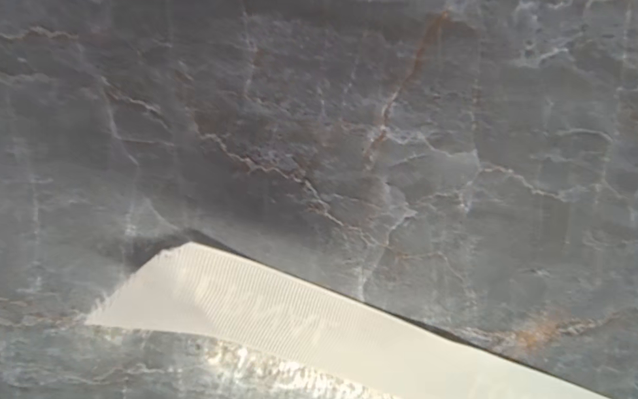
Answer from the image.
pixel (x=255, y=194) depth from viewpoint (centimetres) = 12.6
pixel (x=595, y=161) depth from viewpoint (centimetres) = 13.4
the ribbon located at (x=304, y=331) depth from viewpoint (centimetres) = 13.8
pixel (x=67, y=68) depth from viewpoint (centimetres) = 11.2
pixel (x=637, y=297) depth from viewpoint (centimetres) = 14.9
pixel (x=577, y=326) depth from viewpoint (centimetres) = 15.0
